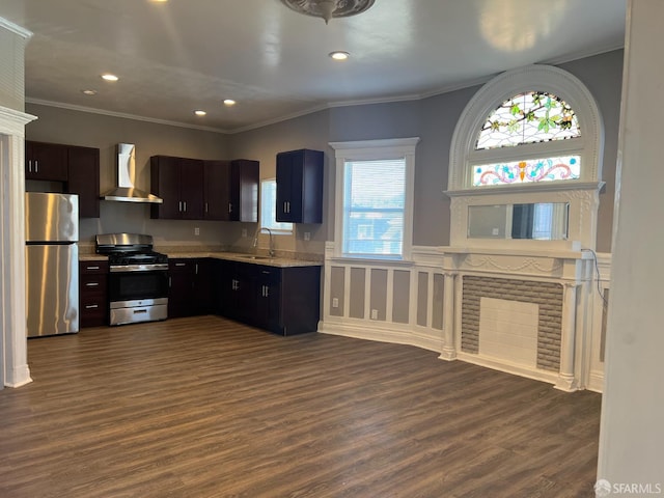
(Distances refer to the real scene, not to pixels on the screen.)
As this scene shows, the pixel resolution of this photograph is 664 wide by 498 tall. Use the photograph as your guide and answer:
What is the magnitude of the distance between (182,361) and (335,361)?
1.47 metres

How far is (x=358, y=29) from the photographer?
3578 millimetres

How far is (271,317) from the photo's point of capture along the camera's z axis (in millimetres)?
5707

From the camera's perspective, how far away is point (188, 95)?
18.2ft

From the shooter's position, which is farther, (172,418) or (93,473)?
(172,418)

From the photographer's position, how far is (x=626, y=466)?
50 cm

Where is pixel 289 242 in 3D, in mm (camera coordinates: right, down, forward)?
(-571, -92, 6438)

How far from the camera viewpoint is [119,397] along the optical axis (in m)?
3.56

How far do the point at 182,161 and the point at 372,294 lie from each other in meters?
3.43

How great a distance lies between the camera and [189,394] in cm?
366

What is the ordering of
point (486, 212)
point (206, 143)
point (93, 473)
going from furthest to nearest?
1. point (206, 143)
2. point (486, 212)
3. point (93, 473)

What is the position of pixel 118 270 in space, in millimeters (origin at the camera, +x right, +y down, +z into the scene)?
(-2691, 268, 5977)

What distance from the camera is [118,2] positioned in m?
3.23

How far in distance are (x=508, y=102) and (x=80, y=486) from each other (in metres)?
4.52

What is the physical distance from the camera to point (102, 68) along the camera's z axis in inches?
181

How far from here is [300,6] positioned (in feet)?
10.4

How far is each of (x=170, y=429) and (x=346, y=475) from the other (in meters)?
1.23

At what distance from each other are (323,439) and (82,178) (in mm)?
4819

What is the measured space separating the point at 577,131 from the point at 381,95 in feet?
7.05

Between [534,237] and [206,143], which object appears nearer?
[534,237]

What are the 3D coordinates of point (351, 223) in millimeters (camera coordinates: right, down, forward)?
(235, -311, 5793)

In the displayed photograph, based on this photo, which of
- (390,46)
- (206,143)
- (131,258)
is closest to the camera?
(390,46)

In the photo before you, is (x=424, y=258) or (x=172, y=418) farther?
(x=424, y=258)
